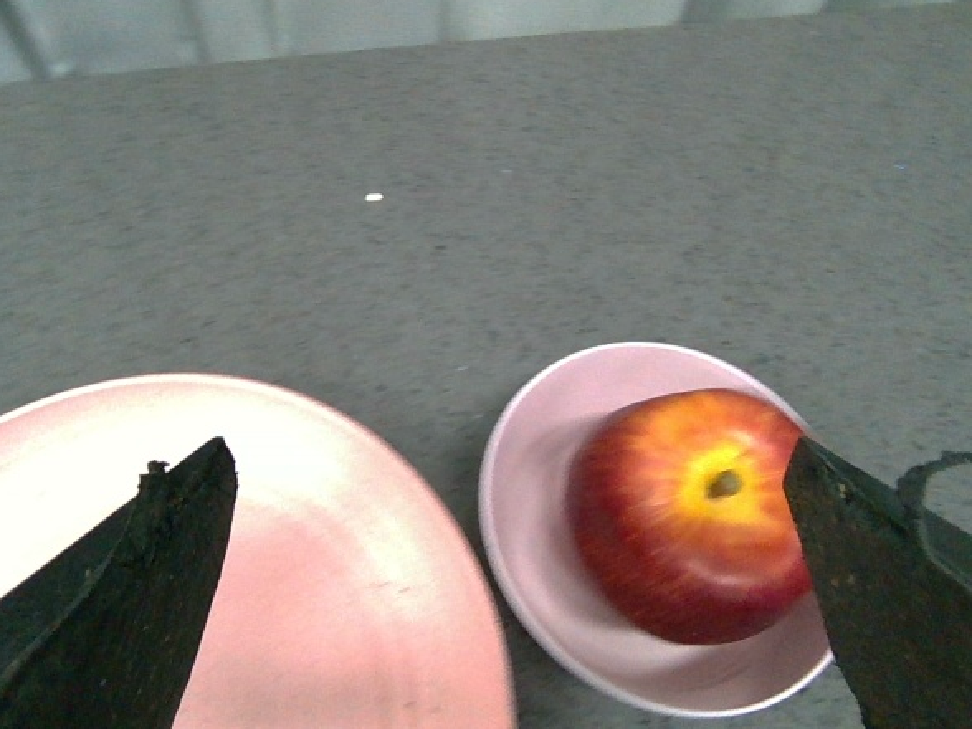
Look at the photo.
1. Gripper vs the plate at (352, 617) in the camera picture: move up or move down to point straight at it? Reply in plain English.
Seen from the hand camera, aiming at the plate at (352, 617) calls for a shift down.
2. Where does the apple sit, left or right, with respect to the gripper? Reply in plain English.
For alignment with the apple, the direction of travel is right.
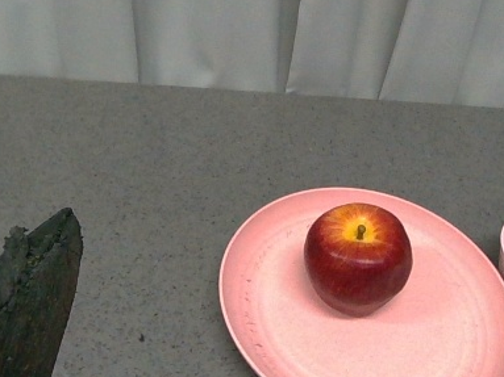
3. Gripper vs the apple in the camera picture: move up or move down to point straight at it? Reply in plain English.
Seen from the hand camera, aiming at the apple calls for a shift down.
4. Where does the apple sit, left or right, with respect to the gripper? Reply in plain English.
For alignment with the apple, the direction of travel is right.
